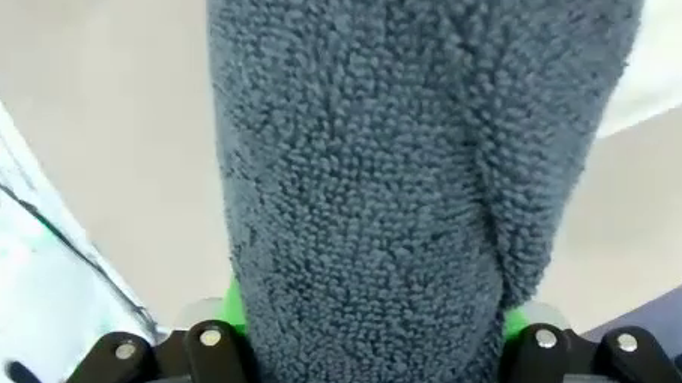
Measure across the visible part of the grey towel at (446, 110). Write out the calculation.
Physical span ~ 6.3 cm
Endpoints: (209, 44), (588, 150)
Span in pixels = sqrt((588 - 209)**2 + (150 - 44)**2) = 394 px
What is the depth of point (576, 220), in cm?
39.2
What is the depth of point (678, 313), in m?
1.50
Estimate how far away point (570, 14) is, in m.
0.07
